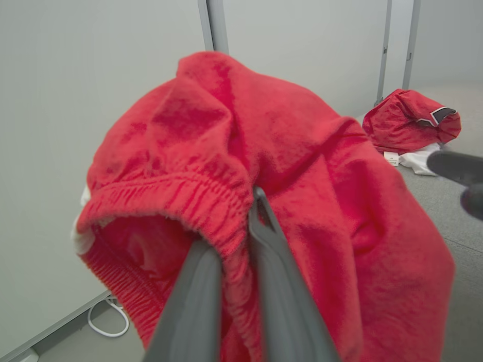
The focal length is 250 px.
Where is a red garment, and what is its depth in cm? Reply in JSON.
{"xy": [409, 122], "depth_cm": 48.5}
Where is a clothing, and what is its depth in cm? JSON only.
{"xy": [413, 158], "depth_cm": 46.0}
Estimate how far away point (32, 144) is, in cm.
48.3
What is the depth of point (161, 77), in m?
0.62
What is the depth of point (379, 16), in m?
1.22
